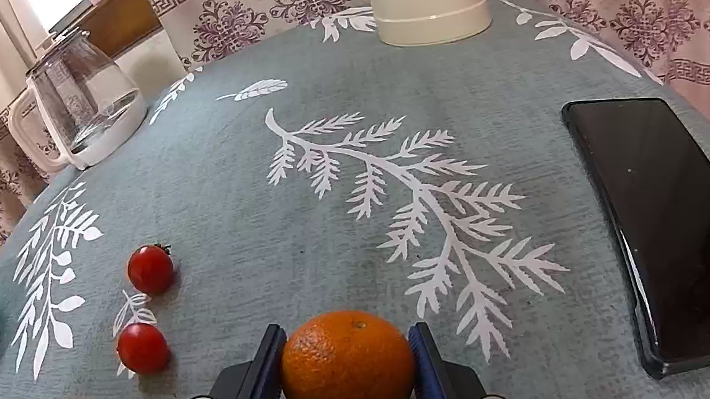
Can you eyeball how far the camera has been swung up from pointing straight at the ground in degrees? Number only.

50

